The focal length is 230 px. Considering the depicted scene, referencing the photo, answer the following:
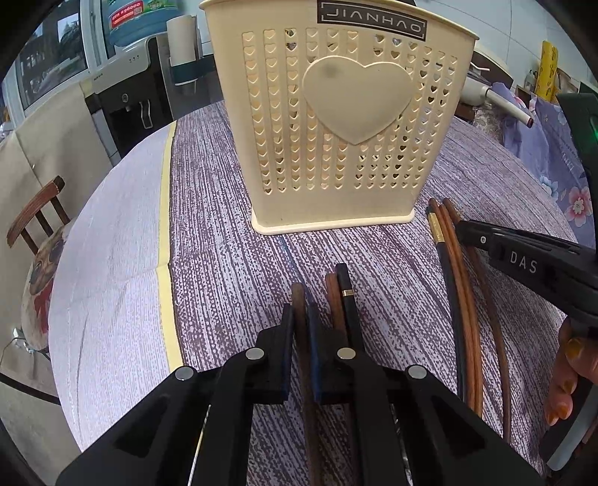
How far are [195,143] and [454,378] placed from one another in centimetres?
36.8

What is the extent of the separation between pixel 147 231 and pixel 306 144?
6.19 inches

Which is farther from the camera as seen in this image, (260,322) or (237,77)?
(260,322)

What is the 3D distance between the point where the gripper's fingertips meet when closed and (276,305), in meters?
0.014

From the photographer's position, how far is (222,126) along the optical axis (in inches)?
11.82

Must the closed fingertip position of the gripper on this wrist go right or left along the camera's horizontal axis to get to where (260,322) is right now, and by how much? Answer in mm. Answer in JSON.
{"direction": "left", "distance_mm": 22}

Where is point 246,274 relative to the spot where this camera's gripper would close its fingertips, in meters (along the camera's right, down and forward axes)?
(-0.035, -0.019, 0.016)

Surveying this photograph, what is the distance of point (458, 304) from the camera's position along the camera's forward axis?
124 millimetres

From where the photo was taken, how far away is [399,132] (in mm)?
108

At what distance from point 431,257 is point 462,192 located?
11.9 centimetres

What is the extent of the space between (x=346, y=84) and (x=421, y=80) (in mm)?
42

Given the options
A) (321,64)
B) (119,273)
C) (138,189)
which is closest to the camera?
(321,64)

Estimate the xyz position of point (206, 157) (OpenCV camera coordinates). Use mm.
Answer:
(-112, -112, 242)

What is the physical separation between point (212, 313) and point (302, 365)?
0.206 ft

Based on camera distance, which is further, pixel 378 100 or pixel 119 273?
pixel 119 273

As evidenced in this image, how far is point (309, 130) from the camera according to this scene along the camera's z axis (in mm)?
106

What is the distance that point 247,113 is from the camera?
0.093 meters

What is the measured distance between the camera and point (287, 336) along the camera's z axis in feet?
0.300

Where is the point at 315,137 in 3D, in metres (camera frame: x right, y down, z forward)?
(0.008, -0.059, 0.109)

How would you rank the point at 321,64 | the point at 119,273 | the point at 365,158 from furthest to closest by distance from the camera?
the point at 119,273, the point at 365,158, the point at 321,64

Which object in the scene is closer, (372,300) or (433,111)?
(433,111)

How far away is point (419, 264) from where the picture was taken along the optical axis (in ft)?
0.484

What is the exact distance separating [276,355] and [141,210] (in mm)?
206

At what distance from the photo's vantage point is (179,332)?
0.397 ft

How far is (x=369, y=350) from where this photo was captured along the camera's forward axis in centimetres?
11.5

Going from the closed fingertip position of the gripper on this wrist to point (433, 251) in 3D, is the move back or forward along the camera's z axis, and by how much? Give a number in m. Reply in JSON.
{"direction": "forward", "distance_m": 0.024}

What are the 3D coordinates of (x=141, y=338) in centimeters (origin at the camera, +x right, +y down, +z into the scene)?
(-10.5, 5.8, 11.7)
